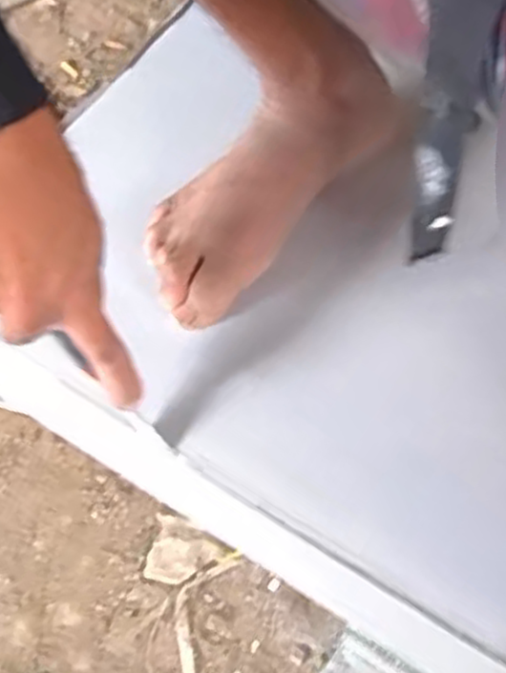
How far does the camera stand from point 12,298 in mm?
347

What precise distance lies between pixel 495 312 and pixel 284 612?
0.354m

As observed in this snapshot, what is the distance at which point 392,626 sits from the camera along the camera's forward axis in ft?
1.984

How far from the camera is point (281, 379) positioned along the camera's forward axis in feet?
1.553

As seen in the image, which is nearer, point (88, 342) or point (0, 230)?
point (0, 230)

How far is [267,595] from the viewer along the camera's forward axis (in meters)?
0.674

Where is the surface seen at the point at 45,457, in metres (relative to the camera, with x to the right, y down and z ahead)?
(-0.208, 0.122, 0.756)

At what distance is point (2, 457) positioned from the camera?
2.486ft

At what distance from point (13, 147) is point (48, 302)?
75mm

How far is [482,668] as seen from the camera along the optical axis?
58.5 cm

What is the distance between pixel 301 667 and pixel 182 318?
34.5 cm

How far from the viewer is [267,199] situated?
1.560ft

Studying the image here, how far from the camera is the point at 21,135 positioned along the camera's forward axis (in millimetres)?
314

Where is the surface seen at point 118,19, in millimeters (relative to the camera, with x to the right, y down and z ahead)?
(-185, -438, 1070)

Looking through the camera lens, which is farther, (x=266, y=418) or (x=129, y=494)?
(x=129, y=494)

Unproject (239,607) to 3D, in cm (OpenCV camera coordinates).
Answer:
(-1.2, 24.5, 66.9)

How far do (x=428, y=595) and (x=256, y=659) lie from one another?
29.6cm

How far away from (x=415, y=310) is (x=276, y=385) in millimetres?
101

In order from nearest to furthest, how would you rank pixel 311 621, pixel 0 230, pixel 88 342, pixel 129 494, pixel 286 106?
pixel 0 230, pixel 88 342, pixel 286 106, pixel 311 621, pixel 129 494

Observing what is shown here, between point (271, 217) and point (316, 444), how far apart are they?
5.73 inches

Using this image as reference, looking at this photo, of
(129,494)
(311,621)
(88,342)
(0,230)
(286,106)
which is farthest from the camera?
(129,494)

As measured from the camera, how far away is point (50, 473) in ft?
2.449

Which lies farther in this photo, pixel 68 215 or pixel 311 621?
pixel 311 621
